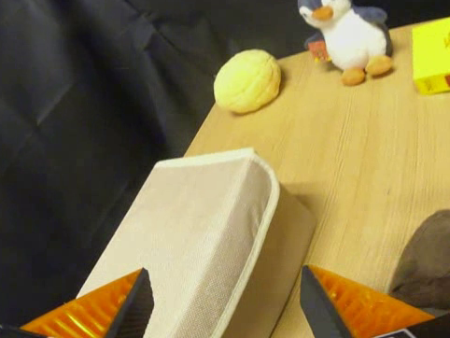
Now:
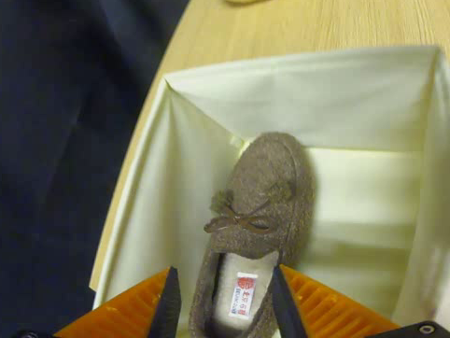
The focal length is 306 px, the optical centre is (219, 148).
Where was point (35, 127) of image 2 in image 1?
[92, 188]
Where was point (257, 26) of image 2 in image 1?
[247, 129]
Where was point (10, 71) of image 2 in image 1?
[80, 143]
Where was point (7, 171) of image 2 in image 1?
[64, 215]
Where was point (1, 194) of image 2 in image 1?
[56, 231]
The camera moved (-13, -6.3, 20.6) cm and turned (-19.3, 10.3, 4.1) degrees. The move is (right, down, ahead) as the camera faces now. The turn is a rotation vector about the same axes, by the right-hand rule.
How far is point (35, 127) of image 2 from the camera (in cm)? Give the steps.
In image 1: (92, 188)
Lens distortion: too large to triangulate
Depth by eye ≈ 66.6 cm
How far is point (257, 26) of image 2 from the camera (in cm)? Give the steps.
In image 1: (247, 129)
Lens distortion: too large to triangulate
Depth by eye ≈ 45.0 cm
